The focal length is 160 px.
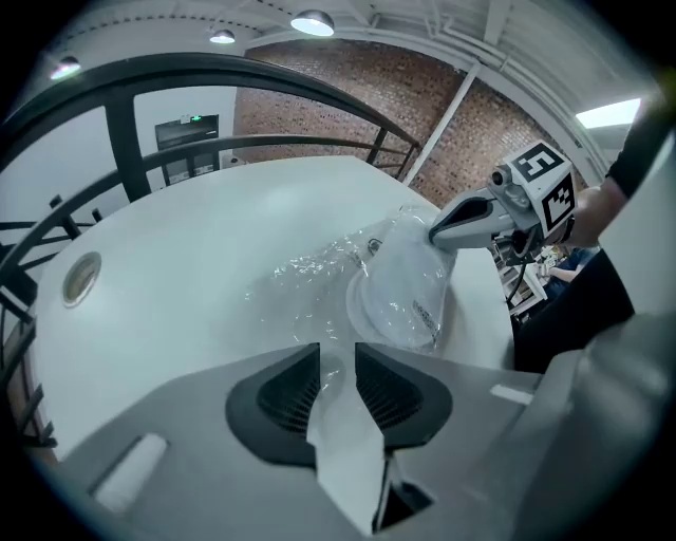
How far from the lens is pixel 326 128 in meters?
2.66

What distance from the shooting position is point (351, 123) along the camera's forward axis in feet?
7.85

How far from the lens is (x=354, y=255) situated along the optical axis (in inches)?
7.45

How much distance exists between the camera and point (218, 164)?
13.741 ft

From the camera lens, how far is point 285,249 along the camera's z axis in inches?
6.39

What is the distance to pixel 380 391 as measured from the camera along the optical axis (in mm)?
72

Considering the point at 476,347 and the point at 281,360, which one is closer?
the point at 281,360

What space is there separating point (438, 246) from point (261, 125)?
17.997 feet

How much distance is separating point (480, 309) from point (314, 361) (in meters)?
0.29

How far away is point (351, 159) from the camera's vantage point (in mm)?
484

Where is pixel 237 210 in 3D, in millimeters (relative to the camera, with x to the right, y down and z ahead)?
(-124, -69, 172)

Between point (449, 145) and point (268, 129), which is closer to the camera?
point (449, 145)

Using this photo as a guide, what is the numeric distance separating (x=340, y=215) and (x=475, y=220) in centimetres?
18.4

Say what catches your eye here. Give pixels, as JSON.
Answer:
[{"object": "footwear", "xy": [401, 292]}]

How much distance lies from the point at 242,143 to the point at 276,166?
259 mm

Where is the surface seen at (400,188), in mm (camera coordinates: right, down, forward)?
(195, -244, 450)

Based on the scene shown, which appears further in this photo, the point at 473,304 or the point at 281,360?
the point at 473,304

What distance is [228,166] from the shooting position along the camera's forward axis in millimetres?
4358
